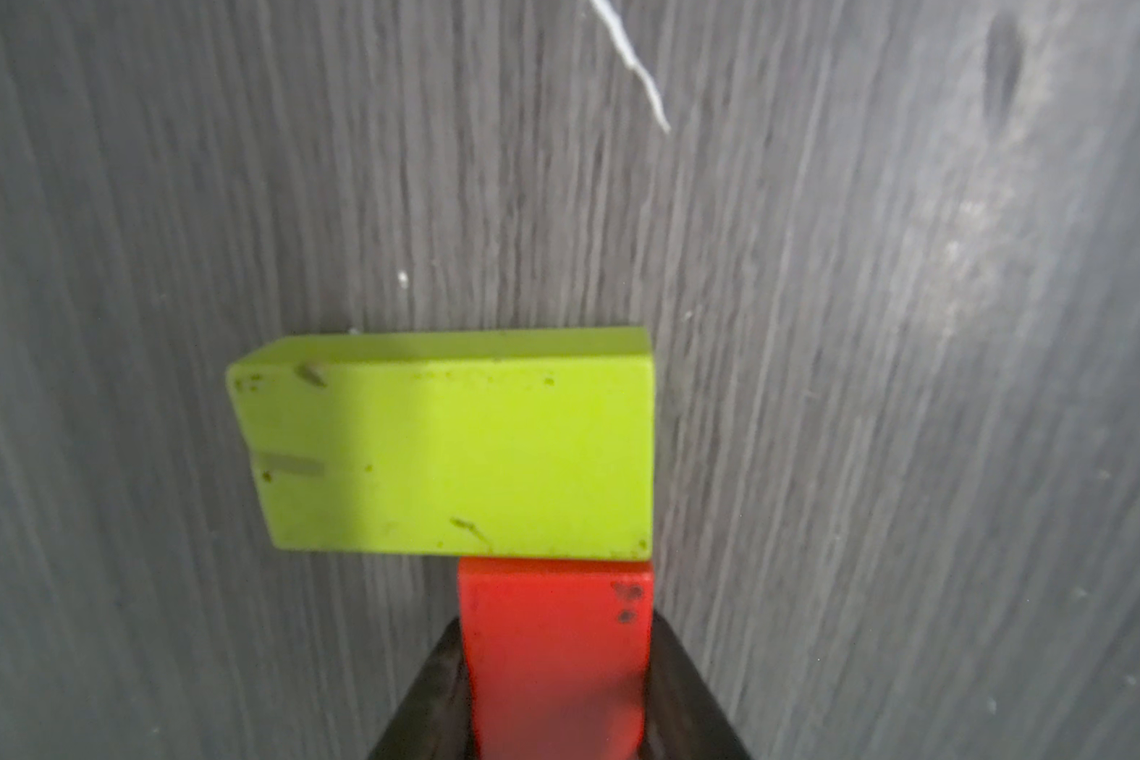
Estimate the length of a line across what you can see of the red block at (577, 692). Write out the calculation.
Physical span ≈ 2.8 cm
Edge pixels: (471, 690), (644, 694)
Span in pixels = sqrt((644 - 471)^2 + (694 - 690)^2) = 173 px
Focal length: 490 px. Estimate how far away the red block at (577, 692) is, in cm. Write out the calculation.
Distance from the camera = focal length * physical span / span in pixels = 490 * 2.8 / 173 = 7.9 cm
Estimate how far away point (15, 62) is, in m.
0.069
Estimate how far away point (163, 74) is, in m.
0.067
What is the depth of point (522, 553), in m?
0.073
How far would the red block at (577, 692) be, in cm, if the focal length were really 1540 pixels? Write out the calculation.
Distance from the camera = focal length * physical span / span in pixels = 1540 * 2.8 / 173 = 24.9 cm
